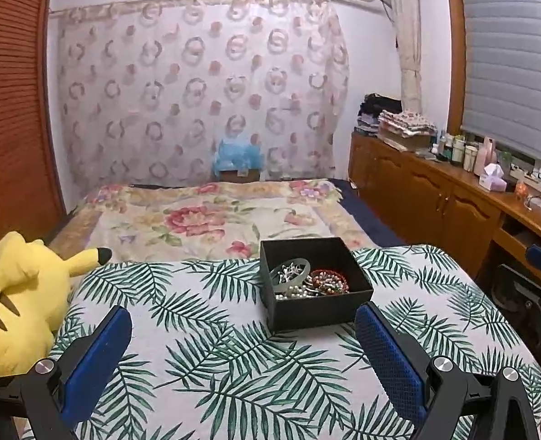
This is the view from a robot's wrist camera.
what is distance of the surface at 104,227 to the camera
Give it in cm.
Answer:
Roughly 102.1 centimeters
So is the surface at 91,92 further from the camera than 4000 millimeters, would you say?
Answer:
No
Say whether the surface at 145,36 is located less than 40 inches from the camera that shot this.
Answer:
No
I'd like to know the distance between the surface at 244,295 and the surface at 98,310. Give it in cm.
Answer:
Roughly 21.5 centimeters
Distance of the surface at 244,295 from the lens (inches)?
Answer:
Roughly 15.3 inches
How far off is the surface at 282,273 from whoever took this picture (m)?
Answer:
Roughly 0.397 meters
